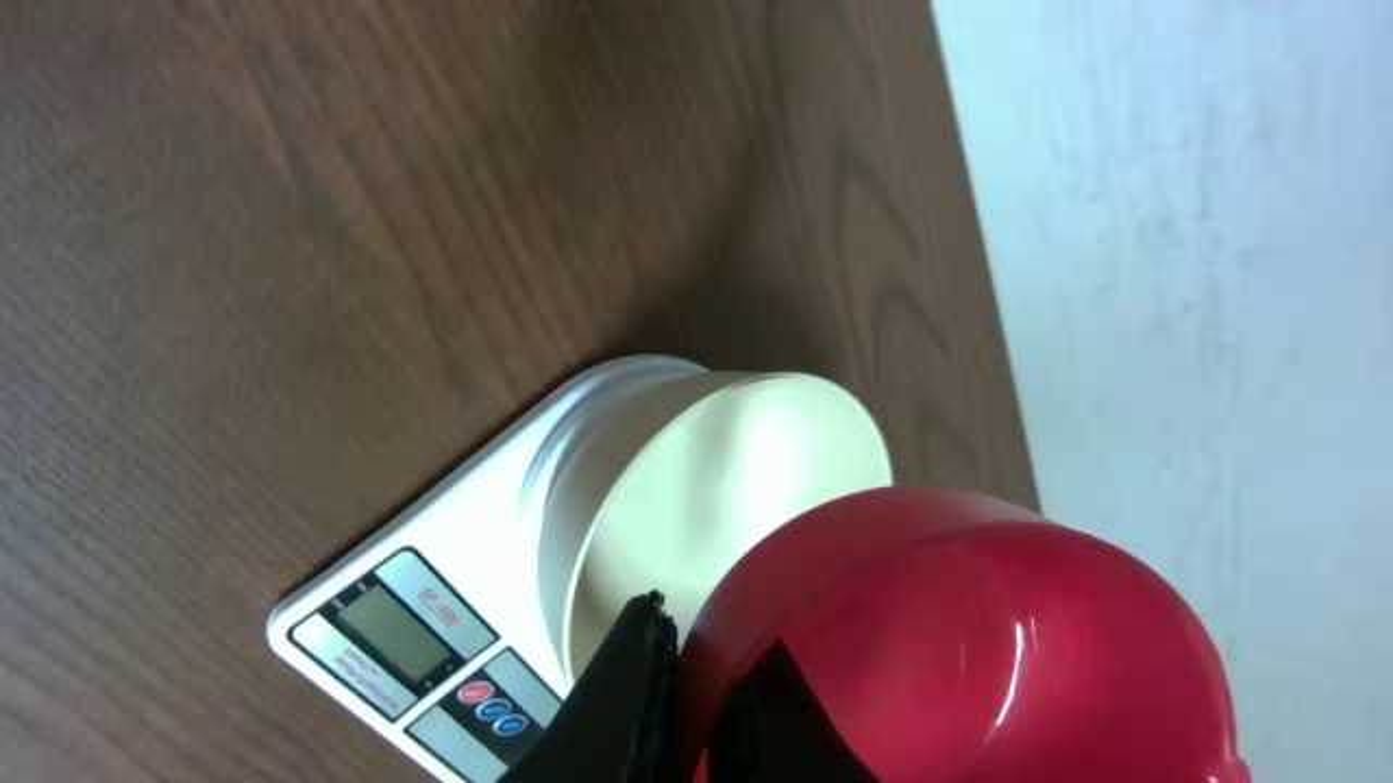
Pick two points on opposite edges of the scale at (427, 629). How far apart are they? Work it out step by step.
Real span ≈ 23.2 cm
Opposite edges: (355, 714), (802, 375)
Apparent span = √((802 − 355)² + (714 − 375)²) = 561 px
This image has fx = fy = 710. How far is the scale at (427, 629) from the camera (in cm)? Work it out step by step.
Depth = focal length × real span / apparent span = 710 × 23.2 / 561 = 29.4 cm
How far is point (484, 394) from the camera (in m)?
0.305
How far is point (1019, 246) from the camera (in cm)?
48.1
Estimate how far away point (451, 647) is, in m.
0.304
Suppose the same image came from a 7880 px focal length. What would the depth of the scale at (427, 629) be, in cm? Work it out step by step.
Depth = focal length × real span / apparent span = 7880 × 23.2 / 561 = 325.9 cm
